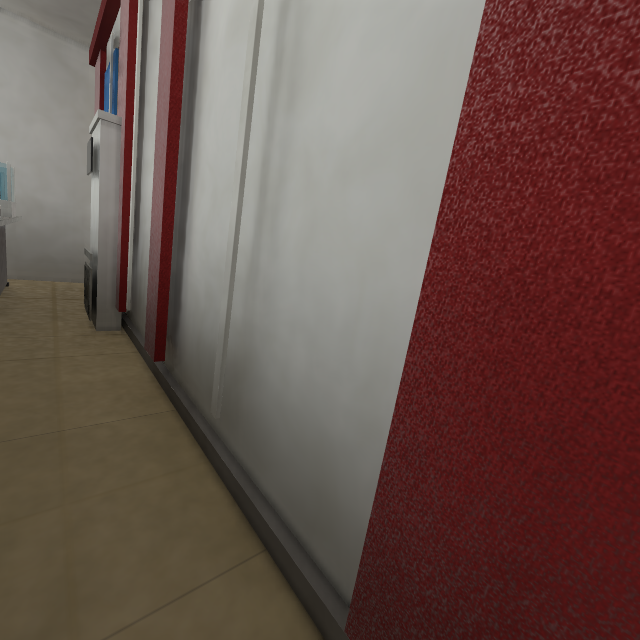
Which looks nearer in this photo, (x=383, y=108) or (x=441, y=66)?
(x=441, y=66)

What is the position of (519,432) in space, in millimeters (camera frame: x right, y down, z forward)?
(257, 145, 405)

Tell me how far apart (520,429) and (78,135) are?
5.97 metres

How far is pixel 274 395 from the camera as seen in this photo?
1.09 meters

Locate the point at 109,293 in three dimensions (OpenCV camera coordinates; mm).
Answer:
(-1879, -236, 2807)

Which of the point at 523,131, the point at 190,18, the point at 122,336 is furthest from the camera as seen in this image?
the point at 122,336

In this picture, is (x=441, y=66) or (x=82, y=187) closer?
(x=441, y=66)

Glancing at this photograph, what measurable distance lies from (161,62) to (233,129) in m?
0.81

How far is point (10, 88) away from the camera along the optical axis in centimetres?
385.3

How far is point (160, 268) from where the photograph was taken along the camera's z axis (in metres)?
1.72

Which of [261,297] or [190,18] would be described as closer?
[261,297]

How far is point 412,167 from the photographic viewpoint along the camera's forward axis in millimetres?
669

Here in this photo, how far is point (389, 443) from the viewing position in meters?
0.56

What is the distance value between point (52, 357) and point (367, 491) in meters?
2.41

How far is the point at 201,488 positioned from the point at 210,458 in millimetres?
159

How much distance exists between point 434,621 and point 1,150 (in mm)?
5990

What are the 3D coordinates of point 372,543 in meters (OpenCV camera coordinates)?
(0.099, 0.421, 0.592)

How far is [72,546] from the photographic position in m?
0.95

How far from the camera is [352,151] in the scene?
2.626 feet

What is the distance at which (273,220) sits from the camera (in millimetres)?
1083

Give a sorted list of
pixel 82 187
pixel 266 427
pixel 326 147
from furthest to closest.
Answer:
pixel 82 187 → pixel 266 427 → pixel 326 147

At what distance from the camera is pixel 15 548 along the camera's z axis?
917mm

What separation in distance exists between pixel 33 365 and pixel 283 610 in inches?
84.10
